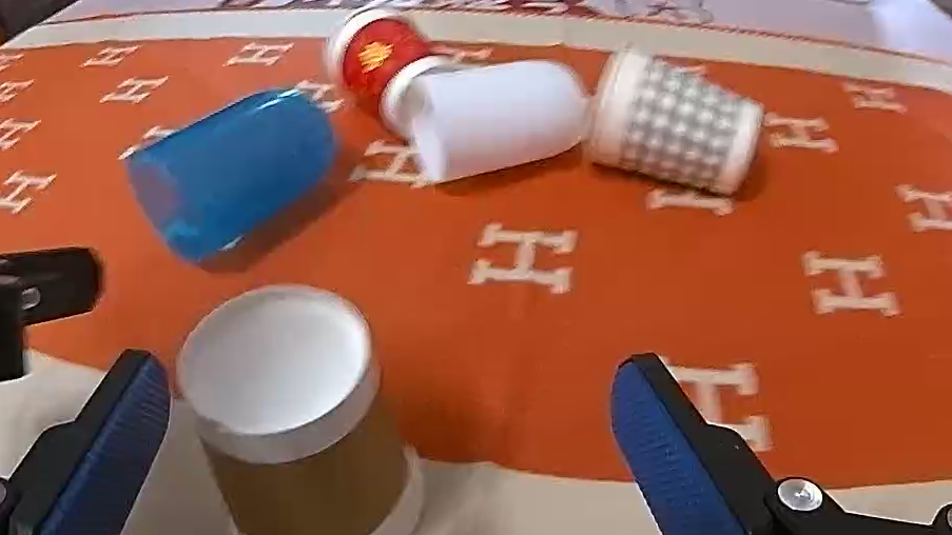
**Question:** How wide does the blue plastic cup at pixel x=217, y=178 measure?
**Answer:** about 0.065 metres

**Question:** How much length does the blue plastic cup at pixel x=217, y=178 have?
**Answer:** about 0.116 metres

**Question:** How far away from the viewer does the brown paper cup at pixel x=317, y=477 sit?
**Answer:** about 0.163 metres

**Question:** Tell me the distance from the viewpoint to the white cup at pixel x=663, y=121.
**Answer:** about 0.319 metres

